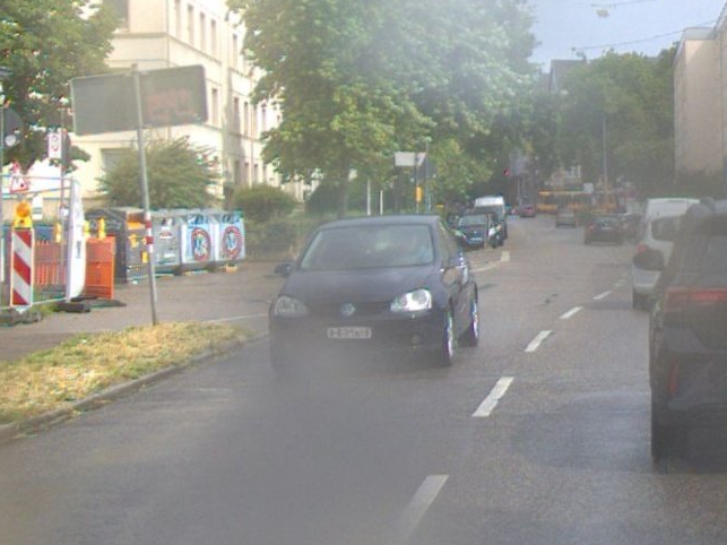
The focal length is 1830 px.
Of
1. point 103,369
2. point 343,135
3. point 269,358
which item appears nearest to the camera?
point 103,369

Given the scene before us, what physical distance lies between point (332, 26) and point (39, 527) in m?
51.2

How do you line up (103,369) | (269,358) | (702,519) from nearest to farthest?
(702,519)
(103,369)
(269,358)

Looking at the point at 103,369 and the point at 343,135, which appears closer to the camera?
the point at 103,369

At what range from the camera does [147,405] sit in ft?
52.8

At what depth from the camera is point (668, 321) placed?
407 inches

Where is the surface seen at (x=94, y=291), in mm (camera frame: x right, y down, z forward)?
(-4630, 304, 33185)

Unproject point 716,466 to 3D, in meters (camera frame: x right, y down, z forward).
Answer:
(1.98, 1.05, 10.21)

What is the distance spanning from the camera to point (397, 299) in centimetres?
1799

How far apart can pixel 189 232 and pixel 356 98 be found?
480 inches

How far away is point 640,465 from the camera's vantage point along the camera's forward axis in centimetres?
1047

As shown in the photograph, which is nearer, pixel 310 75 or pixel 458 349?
pixel 458 349

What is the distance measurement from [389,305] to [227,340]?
4.43 m

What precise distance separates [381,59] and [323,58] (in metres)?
2.09

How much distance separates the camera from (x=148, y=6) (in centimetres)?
7404

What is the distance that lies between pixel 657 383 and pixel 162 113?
14438 millimetres

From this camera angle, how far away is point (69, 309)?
95.8ft

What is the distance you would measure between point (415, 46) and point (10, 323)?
1359 inches

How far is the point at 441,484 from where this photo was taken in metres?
10.3

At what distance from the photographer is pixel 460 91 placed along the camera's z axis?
2434 inches

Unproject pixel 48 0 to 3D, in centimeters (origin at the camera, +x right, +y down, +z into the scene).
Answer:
(-760, -635, 4622)

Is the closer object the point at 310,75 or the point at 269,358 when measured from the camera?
the point at 269,358

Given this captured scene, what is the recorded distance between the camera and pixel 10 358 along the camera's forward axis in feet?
62.9
